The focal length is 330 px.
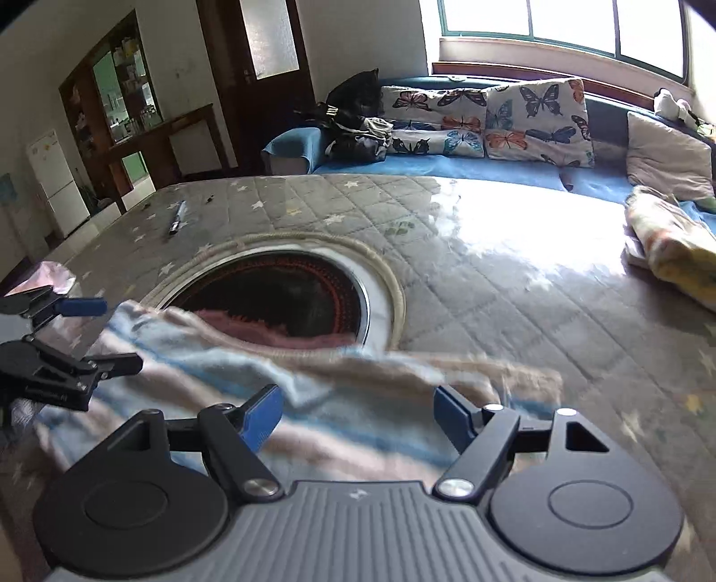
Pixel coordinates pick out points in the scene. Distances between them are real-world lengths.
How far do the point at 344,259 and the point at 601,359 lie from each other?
0.26 m

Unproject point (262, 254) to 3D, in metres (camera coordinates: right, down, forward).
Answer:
(-0.113, -0.063, 0.374)

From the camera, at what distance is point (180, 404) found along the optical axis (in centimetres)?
21.4

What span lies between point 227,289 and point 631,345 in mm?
388

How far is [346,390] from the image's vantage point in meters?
0.21

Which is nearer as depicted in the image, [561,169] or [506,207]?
[506,207]

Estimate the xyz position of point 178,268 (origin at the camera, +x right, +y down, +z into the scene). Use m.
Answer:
(-0.233, -0.052, 0.384)

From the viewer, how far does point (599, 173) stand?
1.22 meters

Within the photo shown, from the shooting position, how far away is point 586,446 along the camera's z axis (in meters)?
0.07

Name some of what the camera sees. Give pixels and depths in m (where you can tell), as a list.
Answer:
- rolled cloth (671, 251)
- towel (322, 385): 0.214 m

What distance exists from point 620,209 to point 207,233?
1.984 ft

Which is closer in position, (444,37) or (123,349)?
(123,349)

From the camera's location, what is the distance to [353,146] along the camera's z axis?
4.607 ft

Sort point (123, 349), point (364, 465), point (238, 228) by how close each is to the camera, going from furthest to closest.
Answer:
1. point (238, 228)
2. point (123, 349)
3. point (364, 465)

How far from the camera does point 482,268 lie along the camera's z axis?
29.4 cm

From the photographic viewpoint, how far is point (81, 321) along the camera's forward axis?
339mm

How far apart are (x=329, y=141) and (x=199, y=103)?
1704mm

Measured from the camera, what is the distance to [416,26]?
1384 mm
